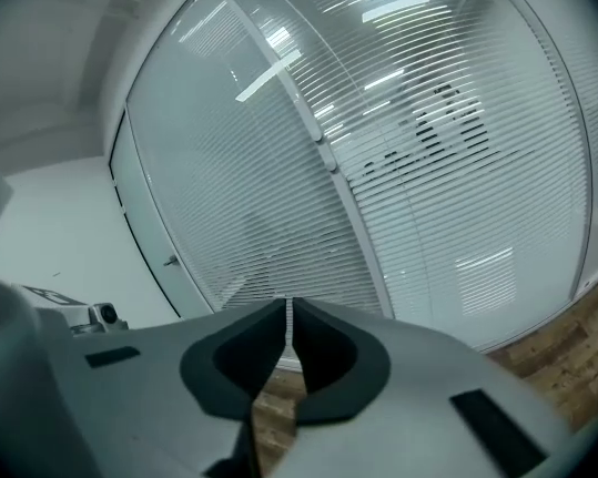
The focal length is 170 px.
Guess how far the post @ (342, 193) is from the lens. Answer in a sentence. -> It's roughly 50.3 centimeters from the lens.
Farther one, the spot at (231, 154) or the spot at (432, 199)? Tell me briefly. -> Looks like the spot at (231, 154).
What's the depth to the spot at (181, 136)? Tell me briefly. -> Estimated at 65.7 centimeters.
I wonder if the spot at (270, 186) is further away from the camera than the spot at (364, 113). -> Yep
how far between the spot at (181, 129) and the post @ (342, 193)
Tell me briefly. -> Estimated: 86.7 centimeters.
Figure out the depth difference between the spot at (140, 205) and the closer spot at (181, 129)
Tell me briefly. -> 46.6 centimeters.
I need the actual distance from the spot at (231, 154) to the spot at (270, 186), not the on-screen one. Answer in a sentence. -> I get 22.7 centimeters.
